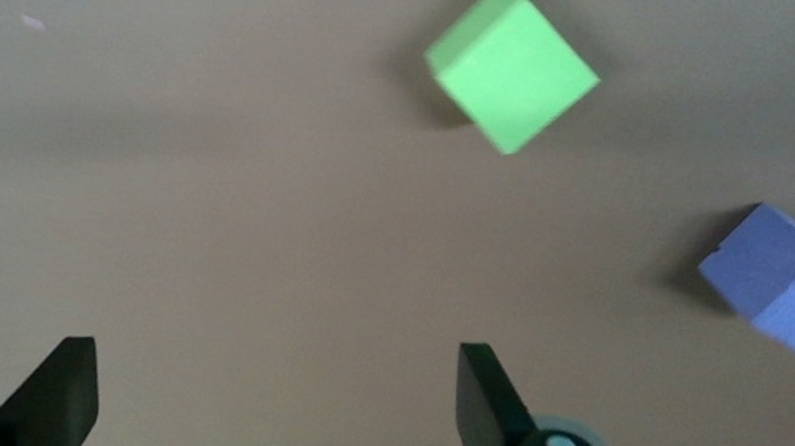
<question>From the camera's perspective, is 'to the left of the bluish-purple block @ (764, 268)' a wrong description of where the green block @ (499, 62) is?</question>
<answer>no</answer>
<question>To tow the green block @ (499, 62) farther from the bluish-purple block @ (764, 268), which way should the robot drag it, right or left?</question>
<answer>left</answer>
